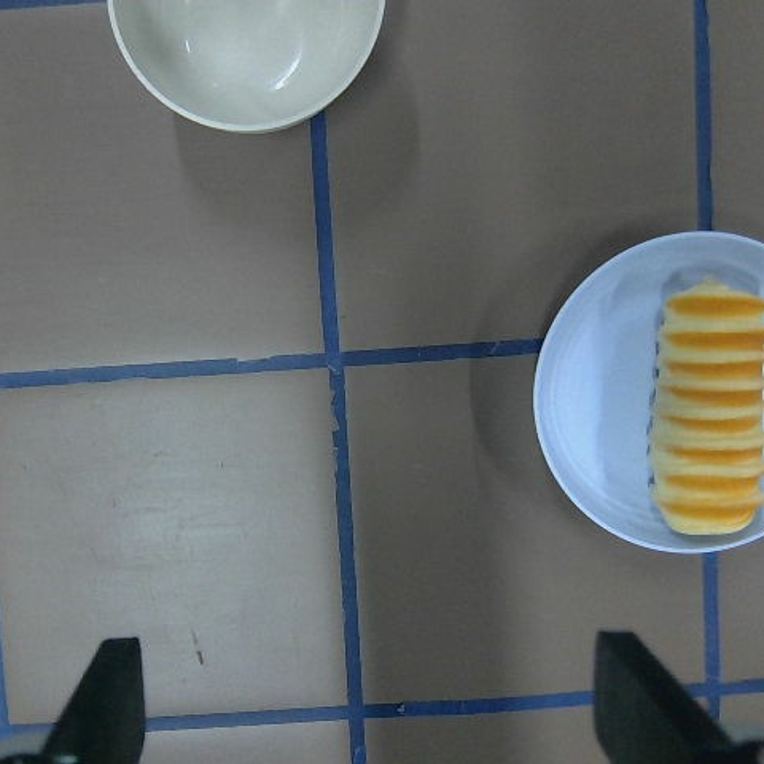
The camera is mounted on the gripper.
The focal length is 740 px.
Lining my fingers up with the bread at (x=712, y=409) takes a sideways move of 22.6 centimeters to the right.
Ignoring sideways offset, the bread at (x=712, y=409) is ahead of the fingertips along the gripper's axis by 28.2 centimeters.
